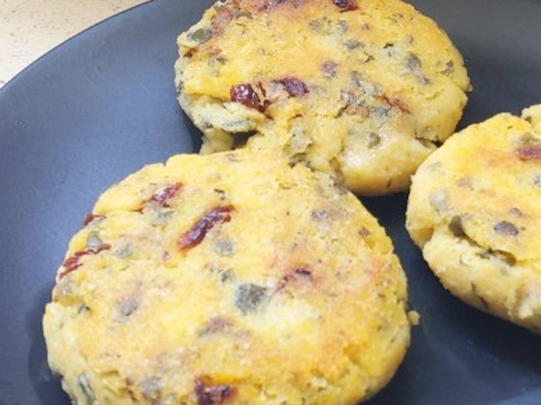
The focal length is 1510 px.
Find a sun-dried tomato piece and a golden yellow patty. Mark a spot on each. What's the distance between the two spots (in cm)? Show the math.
Sun-dried tomato piece: pixel (204, 226), depth: about 36.6 cm
Golden yellow patty: pixel (227, 292), depth: about 35.1 cm
Gap in the image plane: about 1.6 cm
Depth gap = 36.6 - 35.1 = 1.5 cm
Distance = sqrt(gap in the image plane^2 + depth gap^2) = sqrt(1.6^2 + 1.5^2) = 2.2 cm
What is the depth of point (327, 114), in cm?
39.7
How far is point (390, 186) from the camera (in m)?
0.395
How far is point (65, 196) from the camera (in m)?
0.399
